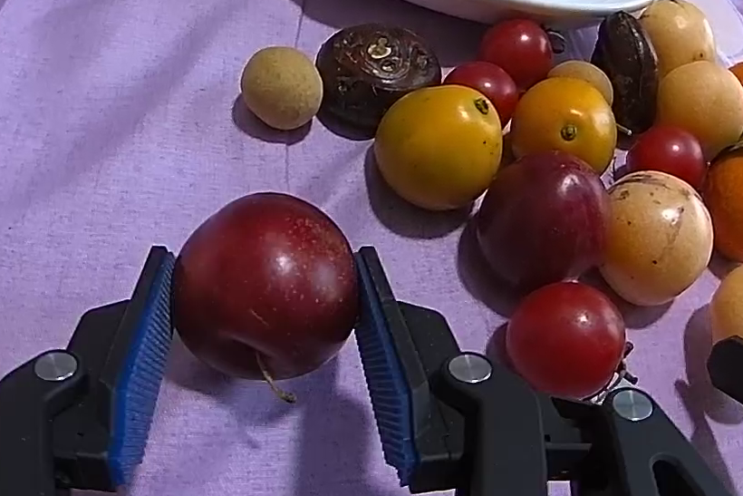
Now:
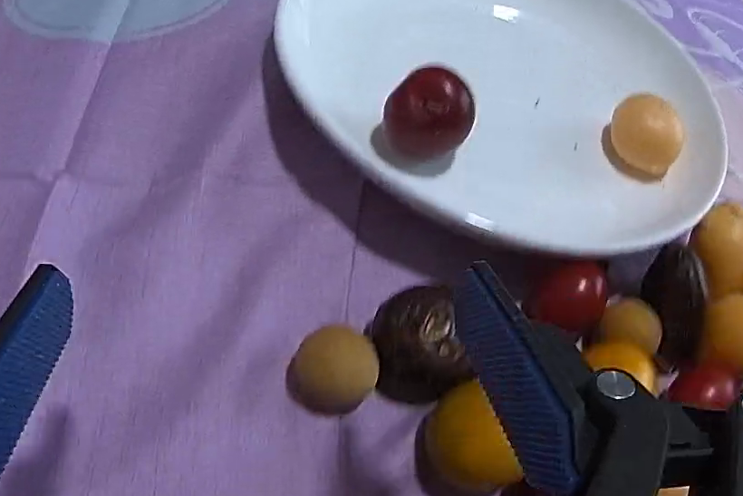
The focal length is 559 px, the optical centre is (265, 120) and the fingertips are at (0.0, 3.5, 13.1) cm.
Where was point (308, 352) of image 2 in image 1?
[254, 62]
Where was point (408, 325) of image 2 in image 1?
[351, 47]
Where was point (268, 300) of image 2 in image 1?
[217, 49]
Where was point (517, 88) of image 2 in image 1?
out of view
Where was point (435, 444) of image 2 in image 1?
[385, 149]
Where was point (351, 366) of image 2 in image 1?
[296, 70]
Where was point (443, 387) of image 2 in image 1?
[390, 99]
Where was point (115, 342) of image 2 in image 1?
[68, 85]
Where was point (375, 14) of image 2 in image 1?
out of view
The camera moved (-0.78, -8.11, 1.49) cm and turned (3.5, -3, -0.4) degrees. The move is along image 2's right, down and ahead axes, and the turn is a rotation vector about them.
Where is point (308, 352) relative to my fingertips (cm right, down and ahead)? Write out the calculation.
In image 1: (254, 62)
Lens distortion: large, but it mostly cancels out here
Corrected for the turn = (254, 62) rotated by (-3.5, 3, 0.4) degrees = (284, 96)
Shift in y = 96 - 352 = -256 px
Pixels from centre = 96 - 120 = -24 px
Depth = (focal length · move down - pixels from centre · move ahead) / shift = (559 · (-8.11) - (-24) · 1.49) / (-256) = (-4533.49 - (-35.76)) / (-256) = -4497.73 / (-256) = 17.6 cm
Right of the camera ≈ 1.4 cm
Down from the camera ≈ 7.7 cm
Offset = (right, down, depth) - fingertips = (1.4, 7.7, 17.6) - (0.0, 3.5, 13.1) = (1.4, 4.2, 4.5) cm
Would closing now pinch that exact spot? no
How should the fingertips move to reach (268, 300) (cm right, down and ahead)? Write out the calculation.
In image 1: (217, 49)
Lens distortion: small
Corrected for the turn = (217, 49) rotated by (-3.5, 3, 0.4) degrees = (247, 83)
Shift in y = 83 - 300 = -217 px
Pixels from centre = 83 - 120 = -37 px
Depth = (focal length · move down - pixels from centre · move ahead) / shift = (559 · (-8.11) - (-37) · 1.49) / (-217) = (-4533.49 - (-55.13)) / (-217) = -4478.36 / (-217) = 20.6 cm
Right of the camera ≈ 0.1 cm
Down from the camera ≈ 6.9 cm
Offset = (right, down, depth) - fingertips = (0.1, 6.9, 20.6) - (0.0, 3.5, 13.1) = (0.1, 3.4, 7.5) cm
Would closing now pinch that exact spot? no
